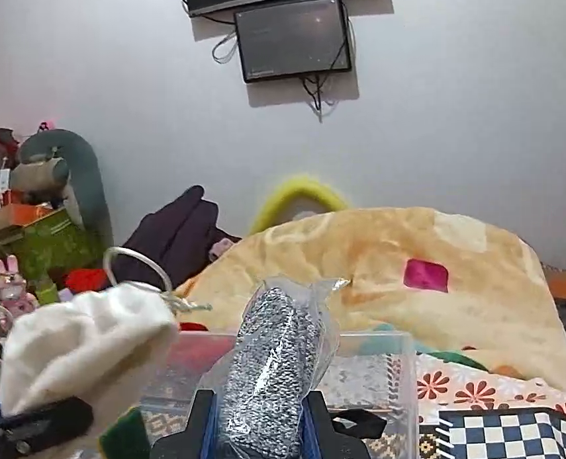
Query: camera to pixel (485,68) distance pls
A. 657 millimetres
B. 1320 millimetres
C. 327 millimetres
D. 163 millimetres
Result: B
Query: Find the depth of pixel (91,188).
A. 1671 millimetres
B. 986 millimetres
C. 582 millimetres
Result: A
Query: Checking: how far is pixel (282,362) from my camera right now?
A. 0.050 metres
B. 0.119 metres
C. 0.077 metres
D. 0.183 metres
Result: B
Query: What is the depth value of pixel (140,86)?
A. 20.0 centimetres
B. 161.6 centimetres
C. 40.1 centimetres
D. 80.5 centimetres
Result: B
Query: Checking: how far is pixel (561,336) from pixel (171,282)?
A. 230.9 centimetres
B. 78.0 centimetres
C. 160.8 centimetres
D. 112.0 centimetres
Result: B
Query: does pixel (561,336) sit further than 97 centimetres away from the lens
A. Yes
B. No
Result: B
